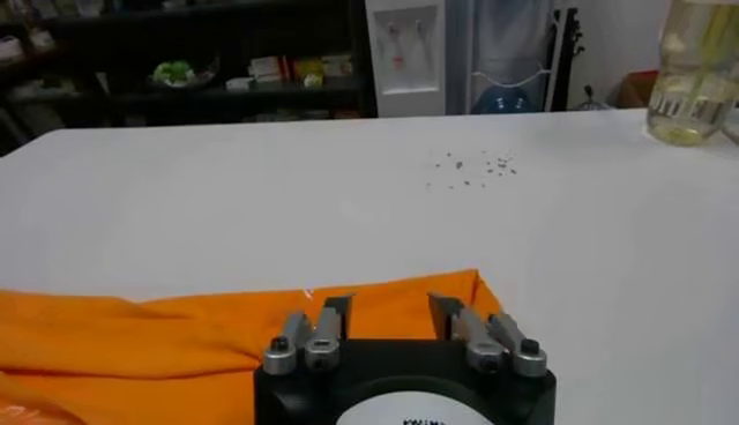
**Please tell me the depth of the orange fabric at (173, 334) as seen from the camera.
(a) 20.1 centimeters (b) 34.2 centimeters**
(b) 34.2 centimeters

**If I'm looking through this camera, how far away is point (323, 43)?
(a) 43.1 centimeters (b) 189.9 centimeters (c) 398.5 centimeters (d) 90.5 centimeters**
(b) 189.9 centimeters

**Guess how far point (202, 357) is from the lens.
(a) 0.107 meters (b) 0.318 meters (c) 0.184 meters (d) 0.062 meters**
(b) 0.318 meters

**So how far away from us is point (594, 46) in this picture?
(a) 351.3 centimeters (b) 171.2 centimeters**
(b) 171.2 centimeters

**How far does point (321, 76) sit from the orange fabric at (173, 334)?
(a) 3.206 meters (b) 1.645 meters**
(b) 1.645 meters

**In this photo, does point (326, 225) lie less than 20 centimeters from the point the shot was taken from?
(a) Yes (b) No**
(b) No

